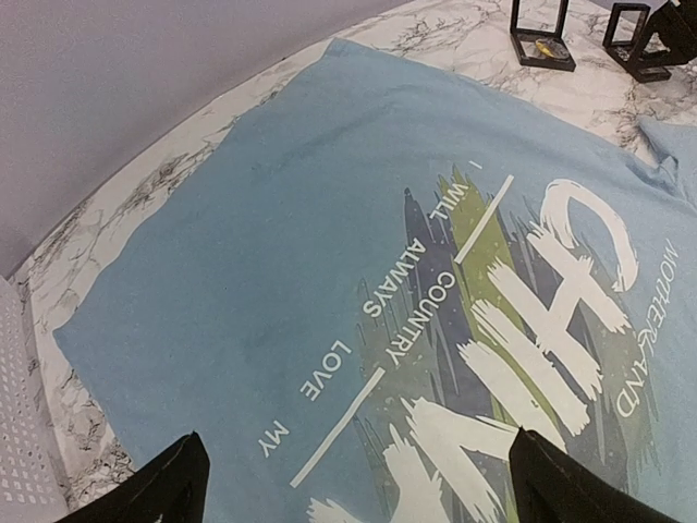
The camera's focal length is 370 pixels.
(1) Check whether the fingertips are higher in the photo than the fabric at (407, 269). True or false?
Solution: false
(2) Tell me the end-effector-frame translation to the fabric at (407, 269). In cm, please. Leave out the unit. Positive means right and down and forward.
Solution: (3.6, 2.1, 17.3)
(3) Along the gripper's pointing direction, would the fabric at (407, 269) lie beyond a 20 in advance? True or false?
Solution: false
